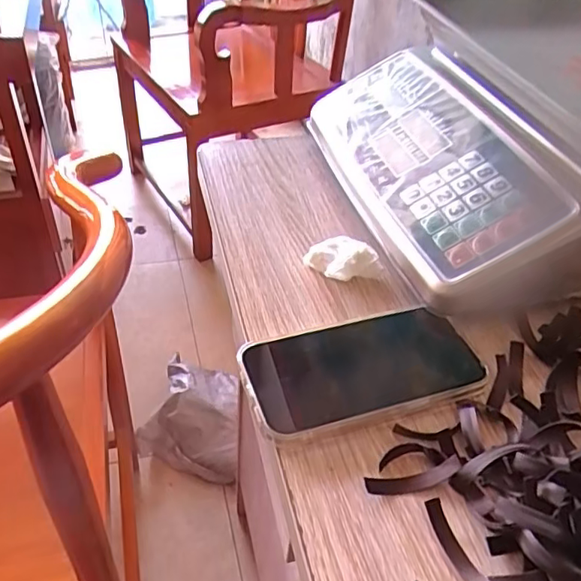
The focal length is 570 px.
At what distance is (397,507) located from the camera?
298 millimetres

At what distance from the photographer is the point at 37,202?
3.674 feet

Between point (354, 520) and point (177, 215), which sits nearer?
point (354, 520)

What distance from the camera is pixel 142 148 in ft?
6.088

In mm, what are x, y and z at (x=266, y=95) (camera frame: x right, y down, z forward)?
(-59, -472, 1372)

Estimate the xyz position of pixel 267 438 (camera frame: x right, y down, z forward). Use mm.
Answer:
(-13, 83, 316)

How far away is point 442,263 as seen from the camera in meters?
0.397

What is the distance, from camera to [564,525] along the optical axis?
10.48 inches

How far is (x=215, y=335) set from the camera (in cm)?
135.4

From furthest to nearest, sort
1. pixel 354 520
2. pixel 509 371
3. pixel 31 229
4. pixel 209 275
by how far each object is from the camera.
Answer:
pixel 209 275, pixel 31 229, pixel 509 371, pixel 354 520

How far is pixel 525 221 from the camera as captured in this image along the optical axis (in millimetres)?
385

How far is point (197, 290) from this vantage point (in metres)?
1.468

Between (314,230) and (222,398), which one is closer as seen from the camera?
(314,230)

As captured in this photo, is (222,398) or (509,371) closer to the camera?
(509,371)

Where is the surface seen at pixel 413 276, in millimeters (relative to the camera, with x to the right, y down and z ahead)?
(90, -10, 417)

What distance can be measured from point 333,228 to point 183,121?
95.0 cm

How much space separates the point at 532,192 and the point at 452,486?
20.9 centimetres

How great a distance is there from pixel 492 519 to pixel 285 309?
0.619 ft

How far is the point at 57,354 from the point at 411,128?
13.07 inches

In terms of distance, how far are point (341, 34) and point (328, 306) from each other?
1188 mm

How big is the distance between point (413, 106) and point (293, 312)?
0.233 meters

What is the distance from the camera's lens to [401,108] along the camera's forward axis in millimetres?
509

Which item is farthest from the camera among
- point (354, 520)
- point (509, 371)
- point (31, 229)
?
point (31, 229)
